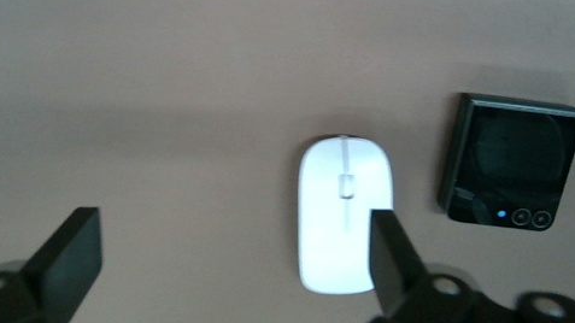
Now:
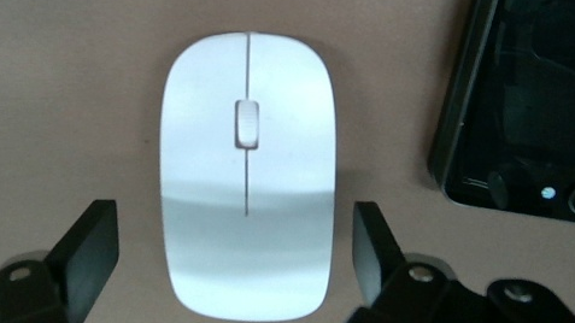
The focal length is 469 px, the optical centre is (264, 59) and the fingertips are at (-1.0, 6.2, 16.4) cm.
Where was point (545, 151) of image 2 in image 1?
[498, 192]
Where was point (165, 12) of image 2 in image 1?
[296, 125]
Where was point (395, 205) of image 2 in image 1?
[419, 223]
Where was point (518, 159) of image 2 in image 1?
[485, 195]
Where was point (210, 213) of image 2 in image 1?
[326, 232]
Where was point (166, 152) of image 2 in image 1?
[302, 201]
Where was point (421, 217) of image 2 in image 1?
[434, 230]
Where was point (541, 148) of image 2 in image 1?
[497, 187]
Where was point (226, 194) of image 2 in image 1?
[334, 223]
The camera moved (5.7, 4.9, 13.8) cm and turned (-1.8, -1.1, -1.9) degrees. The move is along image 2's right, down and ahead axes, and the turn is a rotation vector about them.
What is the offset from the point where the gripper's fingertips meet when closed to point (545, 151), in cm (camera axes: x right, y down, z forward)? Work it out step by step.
In image 1: (498, 192)
Lens distortion: small
Corrected for the turn = (498, 192) rotated by (1.8, 1.1, 1.9) degrees = (503, 185)
Shift in x = 503 - 545 = -42 px
Pixels from centre = 503 - 264 = 239 px
Depth = (focal length * move right - pixels from centre * move ahead) / shift = (469 * 5.7 - 239 * 13.8) / (-42) = (2673.3 - 3298.2) / (-42) = -624.9 / (-42) = 14.9 cm
Right of the camera = (x - centre x) * depth / focal length = (545 - 264) * 14.9 / 469 = 8.9 cm
Down from the camera = (y - centre y) * depth / focal length = (151 - 59) * 14.9 / 469 = 2.9 cm
Offset = (right, down, depth) - fingertips = (8.9, 2.9, 14.9) - (-1.0, 6.2, 16.4) = (9.9, -3.3, -1.5) cm
Between the fingers? no
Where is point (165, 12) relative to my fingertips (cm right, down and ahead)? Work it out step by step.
In image 1: (296, 125)
Lens distortion: small
Corrected for the turn = (296, 125) rotated by (1.8, 1.1, 1.9) degrees = (303, 111)
Shift in x = 303 - 165 = 138 px
Pixels from centre = 303 - 264 = 39 px
Depth = (focal length * move right - pixels from centre * move ahead) / shift = (469 * 5.7 - 39 * 13.8) / 138 = (2673.3 - 538.2) / 138 = 2135.1 / 138 = 15.5 cm
Right of the camera = (x - centre x) * depth / focal length = (165 - 264) * 15.5 / 469 = -3.3 cm
Down from the camera = (y - centre y) * depth / focal length = (12 - 59) * 15.5 / 469 = -1.6 cm
Offset = (right, down, depth) - fingertips = (-3.3, -1.6, 15.5) - (-1.0, 6.2, 16.4) = (-2.3, -7.8, -0.9) cm
Between the fingers? no
